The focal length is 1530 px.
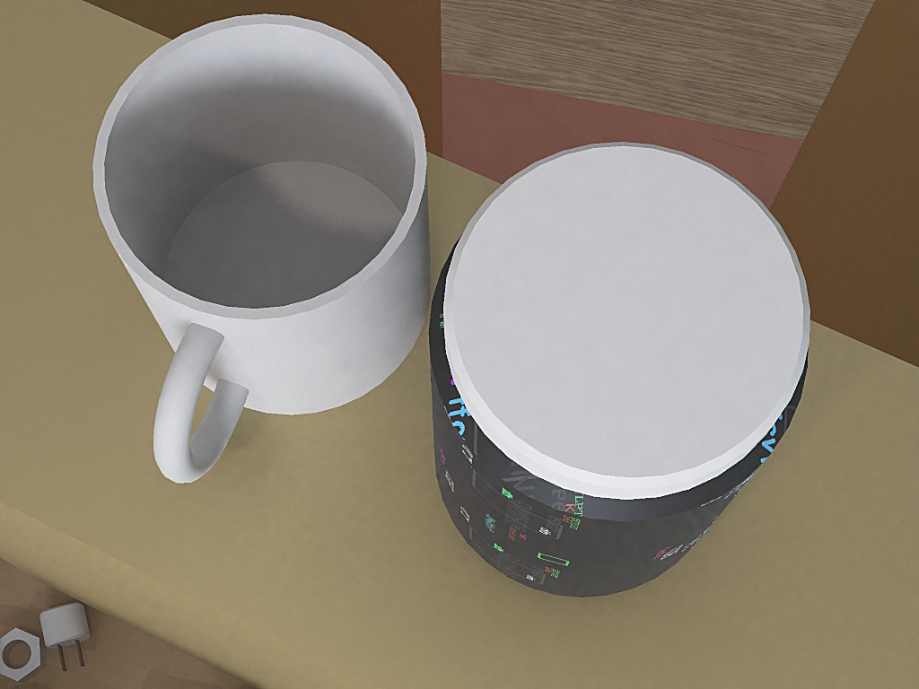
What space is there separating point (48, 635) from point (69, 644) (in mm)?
22

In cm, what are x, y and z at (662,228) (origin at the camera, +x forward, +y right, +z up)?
(34.7, 4.6, 2.6)

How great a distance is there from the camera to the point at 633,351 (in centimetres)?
33.8

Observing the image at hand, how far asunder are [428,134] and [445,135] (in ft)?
0.535

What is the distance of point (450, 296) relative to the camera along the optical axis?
0.342m

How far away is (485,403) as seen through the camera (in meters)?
0.334

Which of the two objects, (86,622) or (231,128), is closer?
(231,128)

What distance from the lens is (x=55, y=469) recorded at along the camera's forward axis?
47.5cm

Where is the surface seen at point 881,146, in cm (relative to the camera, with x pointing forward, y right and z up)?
(70.0, 19.4, 9.1)

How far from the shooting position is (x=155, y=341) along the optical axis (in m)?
0.488

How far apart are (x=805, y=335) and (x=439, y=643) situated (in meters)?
0.172

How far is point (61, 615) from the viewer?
105.9 cm

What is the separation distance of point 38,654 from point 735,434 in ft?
2.723

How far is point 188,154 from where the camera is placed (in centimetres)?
46.8

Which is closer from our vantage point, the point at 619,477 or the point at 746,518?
the point at 619,477

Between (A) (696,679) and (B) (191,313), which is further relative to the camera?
(A) (696,679)

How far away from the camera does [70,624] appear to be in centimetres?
105.7
